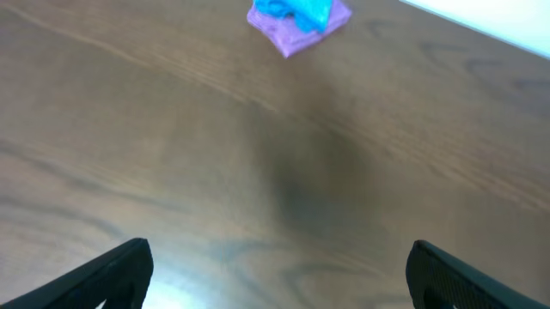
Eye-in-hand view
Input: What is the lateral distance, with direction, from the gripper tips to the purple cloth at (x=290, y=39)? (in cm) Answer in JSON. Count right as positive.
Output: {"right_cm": 2.2}
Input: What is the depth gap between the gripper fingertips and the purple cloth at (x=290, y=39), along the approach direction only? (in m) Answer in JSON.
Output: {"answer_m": 0.421}
